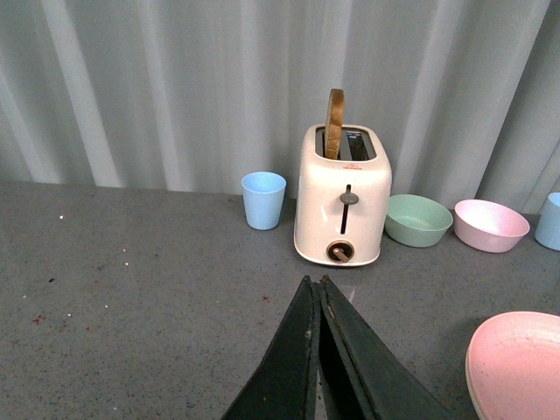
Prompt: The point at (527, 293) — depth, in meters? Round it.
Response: 0.51 metres

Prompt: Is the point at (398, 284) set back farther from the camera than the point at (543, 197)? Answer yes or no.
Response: no

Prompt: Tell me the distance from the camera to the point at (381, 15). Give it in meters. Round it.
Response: 0.56 metres

